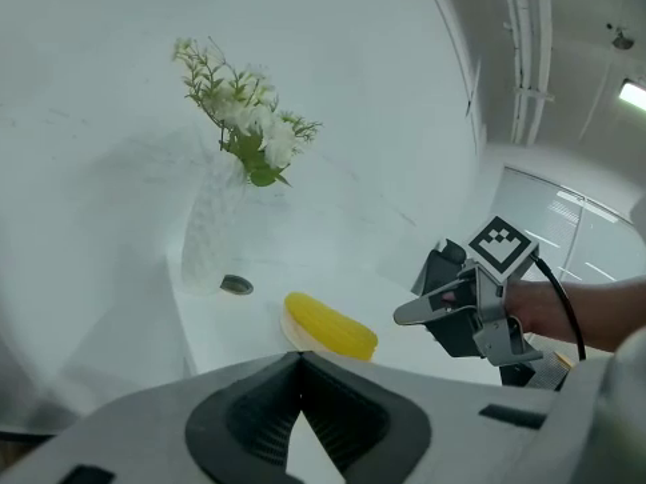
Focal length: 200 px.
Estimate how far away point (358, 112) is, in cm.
49.9
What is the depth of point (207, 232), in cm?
25.4
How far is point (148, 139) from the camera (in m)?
0.267
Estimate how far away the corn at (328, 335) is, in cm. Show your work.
Real size ≈ 14.6 cm
Edges: (283, 311), (370, 358)
Size in the image = √((370 - 283)² + (358 - 311)²) = 99 px
Depth = focal length × real size / size in the image = 200 × 14.6 / 99 = 29.5 cm
